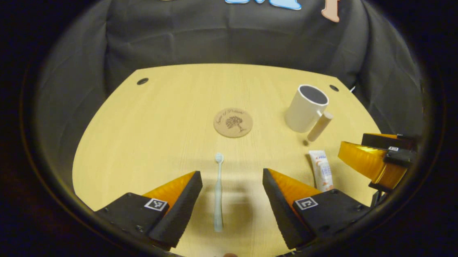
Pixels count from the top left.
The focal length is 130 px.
Of the round cork coaster and the toothpaste tube, the lower depth value goes to the toothpaste tube.
The distance from the toothpaste tube at (x=318, y=156) to the white cup at (x=309, y=103) is 5.5 in.
The width across the round cork coaster works out to 4.0 in.
The scene depth at the white cup is 10.2 in.
